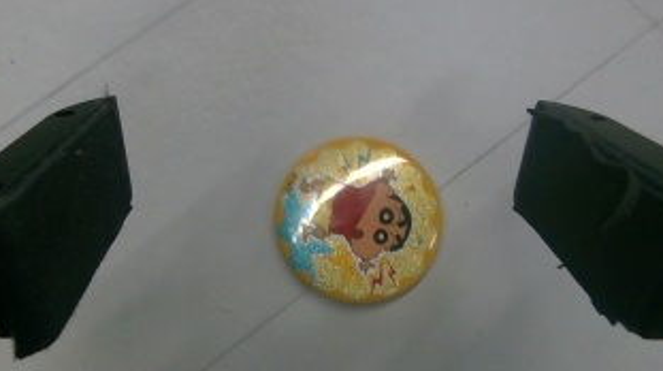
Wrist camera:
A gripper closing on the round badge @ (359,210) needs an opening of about 44 mm.
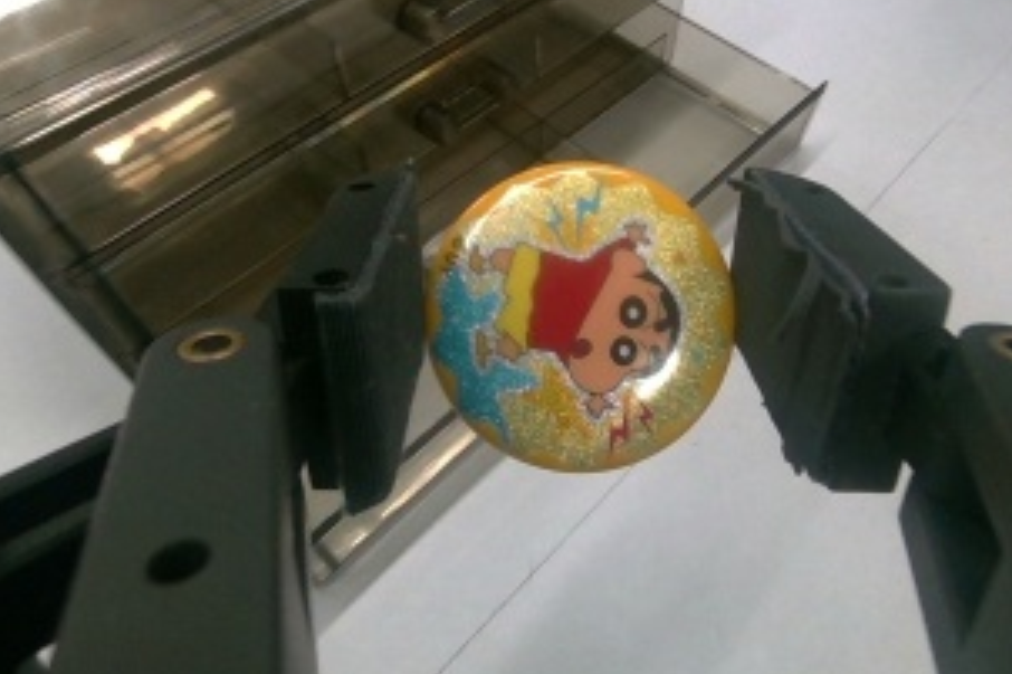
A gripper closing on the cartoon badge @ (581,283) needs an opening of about 42 mm.
